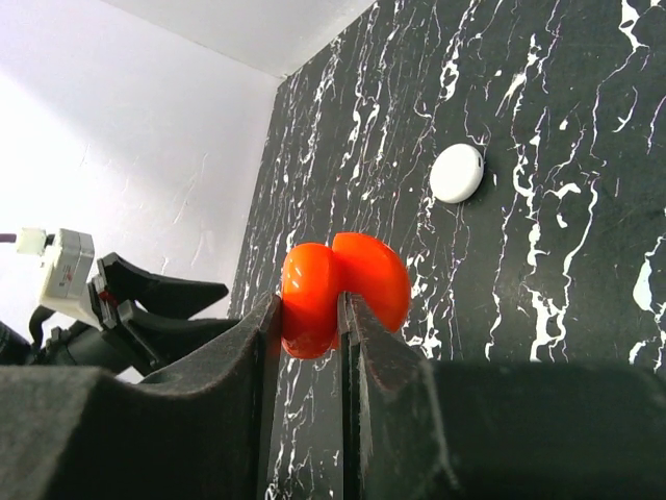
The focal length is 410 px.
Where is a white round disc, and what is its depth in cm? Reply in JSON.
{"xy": [456, 172], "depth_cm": 33.2}
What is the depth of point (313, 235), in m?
0.577
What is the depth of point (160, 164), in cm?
81.4
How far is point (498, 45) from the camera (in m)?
0.344
